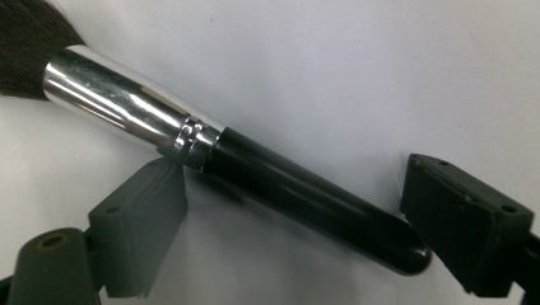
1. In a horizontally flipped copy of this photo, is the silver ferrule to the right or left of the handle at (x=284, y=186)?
Right
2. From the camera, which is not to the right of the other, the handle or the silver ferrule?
The silver ferrule
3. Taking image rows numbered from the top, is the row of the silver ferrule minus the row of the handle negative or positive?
Negative
